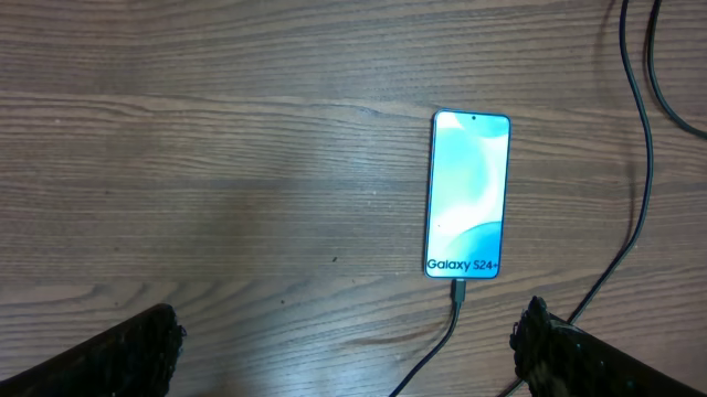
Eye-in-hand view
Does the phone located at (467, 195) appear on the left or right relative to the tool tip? Right, judging by the image.
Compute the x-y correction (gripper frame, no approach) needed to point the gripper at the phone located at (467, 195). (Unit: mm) Go 107 millimeters right and 74 millimeters down.
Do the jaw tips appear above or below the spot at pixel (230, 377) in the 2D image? In the 2D image, the jaw tips are above the spot at pixel (230, 377).
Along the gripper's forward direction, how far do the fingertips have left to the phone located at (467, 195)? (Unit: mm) Estimated 235 millimeters.
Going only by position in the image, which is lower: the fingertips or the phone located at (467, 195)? The fingertips are lower in the image.
